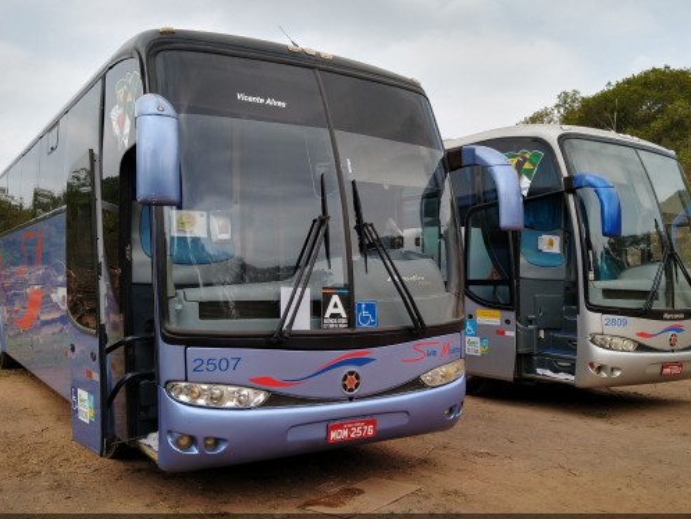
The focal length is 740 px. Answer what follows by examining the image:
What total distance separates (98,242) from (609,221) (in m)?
4.81

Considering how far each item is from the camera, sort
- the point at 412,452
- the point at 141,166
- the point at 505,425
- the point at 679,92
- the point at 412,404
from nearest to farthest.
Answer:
the point at 141,166 < the point at 412,404 < the point at 412,452 < the point at 505,425 < the point at 679,92

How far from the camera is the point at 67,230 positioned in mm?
6919

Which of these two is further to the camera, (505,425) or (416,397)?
(505,425)

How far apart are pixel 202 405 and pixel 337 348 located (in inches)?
38.3

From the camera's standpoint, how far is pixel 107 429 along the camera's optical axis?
218 inches

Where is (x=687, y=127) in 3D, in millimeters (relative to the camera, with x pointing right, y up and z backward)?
(14100, 5446, -30077)

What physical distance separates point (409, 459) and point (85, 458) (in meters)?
2.85

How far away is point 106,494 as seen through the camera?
5576 mm

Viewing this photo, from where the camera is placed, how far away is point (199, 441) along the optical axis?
480 cm

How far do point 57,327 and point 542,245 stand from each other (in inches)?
223

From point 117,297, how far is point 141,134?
1.48 metres

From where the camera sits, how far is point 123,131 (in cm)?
568

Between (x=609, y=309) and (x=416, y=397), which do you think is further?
(x=609, y=309)

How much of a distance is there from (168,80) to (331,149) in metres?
1.24

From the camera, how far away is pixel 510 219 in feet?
19.5

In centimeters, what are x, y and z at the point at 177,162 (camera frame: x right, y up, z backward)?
(-104, 60, -463)

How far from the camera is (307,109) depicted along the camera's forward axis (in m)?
5.58

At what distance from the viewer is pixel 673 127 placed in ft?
99.7

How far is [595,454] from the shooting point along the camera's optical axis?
667 cm

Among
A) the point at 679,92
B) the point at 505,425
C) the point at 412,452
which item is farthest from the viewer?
the point at 679,92

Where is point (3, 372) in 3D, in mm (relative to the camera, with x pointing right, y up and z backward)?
(-5418, -1785, -11942)
